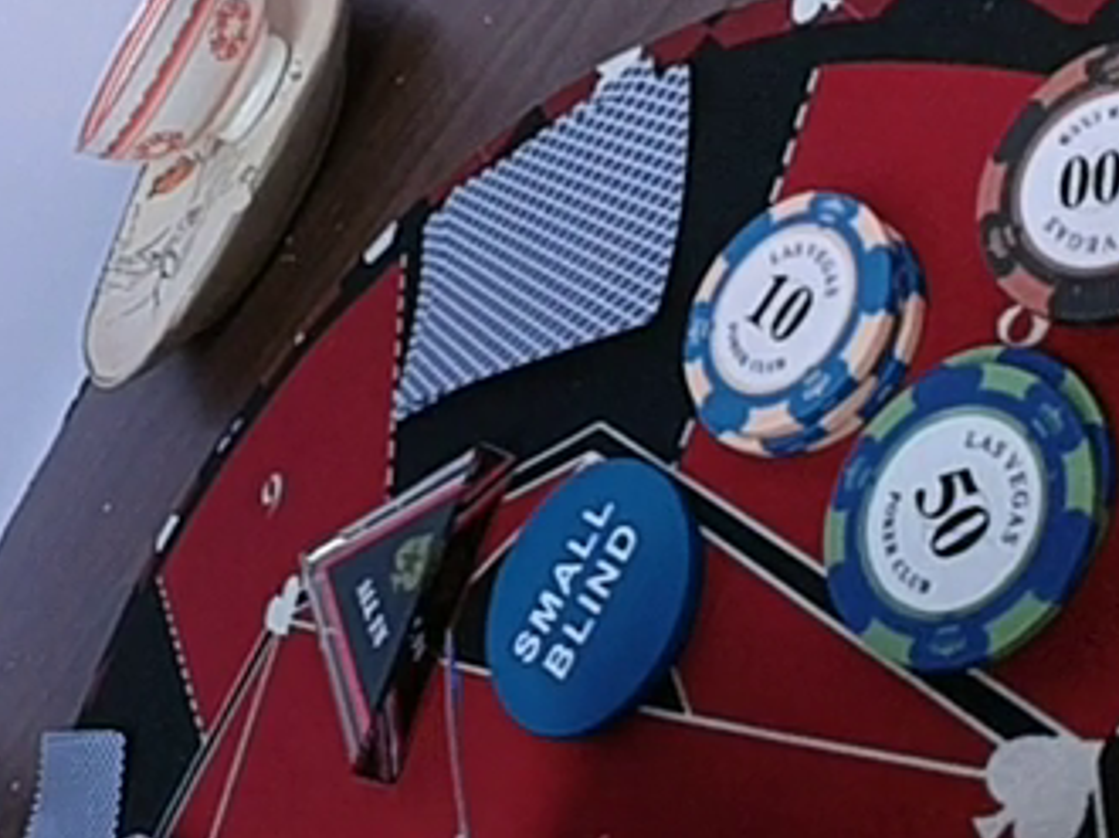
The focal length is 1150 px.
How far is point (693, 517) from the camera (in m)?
0.178
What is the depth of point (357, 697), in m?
0.223
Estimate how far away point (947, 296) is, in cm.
15.5
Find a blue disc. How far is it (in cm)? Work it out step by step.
Pixel: (605, 571)
Edge pixels: (529, 730), (658, 472)
Size in pixels = √((658 - 529)² + (730 - 472)²) = 288 px
Real size ≈ 4.8 cm
Depth = focal length · real size / size in pixels = 1150 · 4.8 / 288 = 19.2 cm
